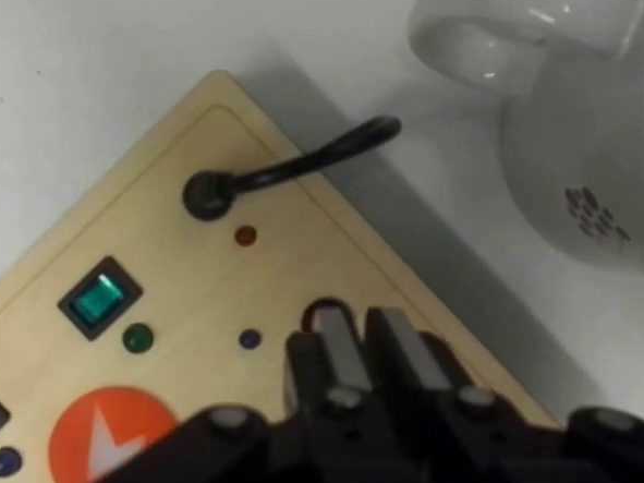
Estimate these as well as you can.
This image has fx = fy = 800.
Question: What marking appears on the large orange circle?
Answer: The orange circle bears a white, pointed, angular shape.

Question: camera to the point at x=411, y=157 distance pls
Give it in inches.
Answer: around 9.9 in

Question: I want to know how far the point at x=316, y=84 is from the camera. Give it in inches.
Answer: around 9.8 in

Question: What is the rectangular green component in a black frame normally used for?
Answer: It is a switch that is normally used to turn something on or off.

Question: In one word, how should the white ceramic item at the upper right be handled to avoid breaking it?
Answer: Gently

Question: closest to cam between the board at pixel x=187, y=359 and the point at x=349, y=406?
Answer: the point at x=349, y=406

